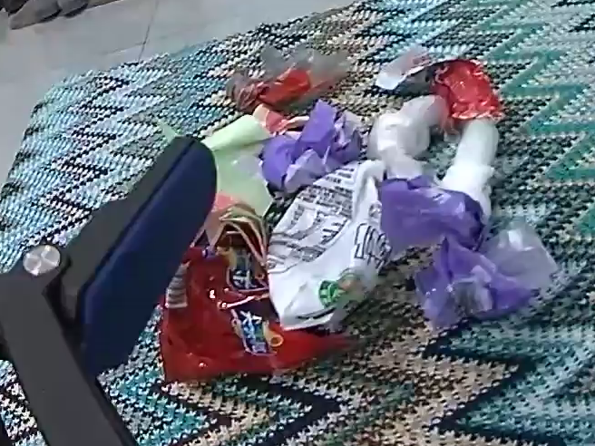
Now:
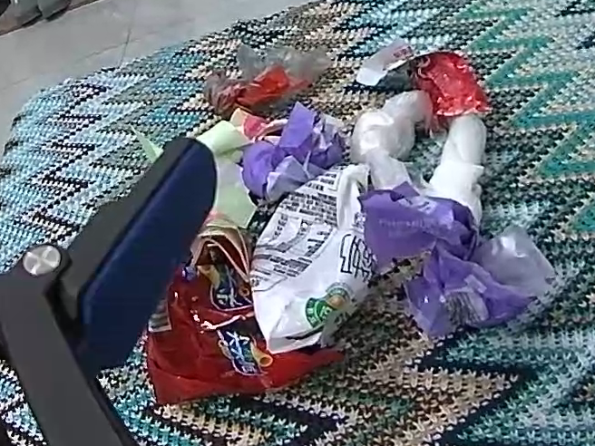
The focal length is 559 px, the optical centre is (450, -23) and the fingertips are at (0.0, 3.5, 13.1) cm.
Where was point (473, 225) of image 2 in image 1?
[482, 219]
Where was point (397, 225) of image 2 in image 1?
[412, 212]
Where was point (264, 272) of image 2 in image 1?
[280, 256]
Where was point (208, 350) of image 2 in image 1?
[221, 329]
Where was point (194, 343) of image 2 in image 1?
[209, 321]
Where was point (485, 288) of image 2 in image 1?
[491, 279]
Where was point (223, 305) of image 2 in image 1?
[239, 287]
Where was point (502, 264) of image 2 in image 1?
[508, 257]
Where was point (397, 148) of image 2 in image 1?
[413, 147]
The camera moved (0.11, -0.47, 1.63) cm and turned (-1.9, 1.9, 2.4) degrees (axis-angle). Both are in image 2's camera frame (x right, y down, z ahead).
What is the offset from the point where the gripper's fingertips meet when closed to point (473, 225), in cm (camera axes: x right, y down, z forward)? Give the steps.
In image 1: (482, 219)
Lens distortion: significant, but it mostly cancels in the depth
Without the rotation = (482, 219) rotated by (1.9, -1.9, -2.4) degrees = (473, 196)
Disparity in y = 196 − 225 = -29 px
Pixels from centre = 196 − (-23) = 219 px
Depth = (focal length × move down − pixels from centre × move ahead) ÷ disparity = (559 × (-0.47) − 219 × 1.63) ÷ (-29) = (-262.73 − 356.97) ÷ (-29) = -619.7 ÷ (-29) = 21.4 cm
Right of the camera ≈ 0.9 cm
Down from the camera ≈ 10.2 cm
Offset = (right, down, depth) − fingertips = (0.9, 10.2, 21.4) − (0.0, 3.5, 13.1) = (0.9, 6.7, 8.3) cm
Between the fingers? no
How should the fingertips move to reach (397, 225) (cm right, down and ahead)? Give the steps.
In image 1: (412, 212)
Lens distortion: significant, but it mostly cancels in the depth
Without the rotation = (412, 212) rotated by (1.9, -1.9, -2.4) degrees = (403, 193)
Disparity in y = 193 − 225 = -32 px
Pixels from centre = 193 − (-23) = 216 px
Depth = (focal length × move down − pixels from centre × move ahead) ÷ disparity = (559 × (-0.47) − 216 × 1.63) ÷ (-32) = (-262.73 − 352.08) ÷ (-32) = -614.81 ÷ (-32) = 19.2 cm
Right of the camera ≈ -2.0 cm
Down from the camera ≈ 9.2 cm
Offset = (right, down, depth) − fingertips = (-2.0, 9.2, 19.2) − (0.0, 3.5, 13.1) = (-2.0, 5.7, 6.1) cm
Between the fingers? no
